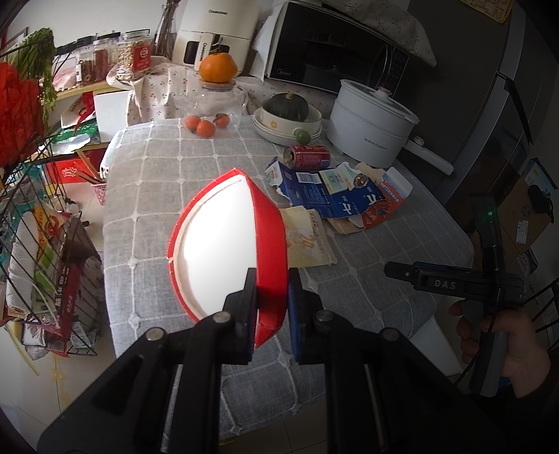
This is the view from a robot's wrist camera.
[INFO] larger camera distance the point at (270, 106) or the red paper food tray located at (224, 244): point at (270, 106)
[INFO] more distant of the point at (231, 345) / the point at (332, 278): point at (332, 278)
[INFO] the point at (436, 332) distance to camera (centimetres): 31
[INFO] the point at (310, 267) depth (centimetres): 27
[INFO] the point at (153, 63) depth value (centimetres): 43
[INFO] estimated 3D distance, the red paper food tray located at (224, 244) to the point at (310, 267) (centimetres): 14
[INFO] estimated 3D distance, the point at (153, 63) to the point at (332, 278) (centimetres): 72
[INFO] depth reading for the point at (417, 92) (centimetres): 63
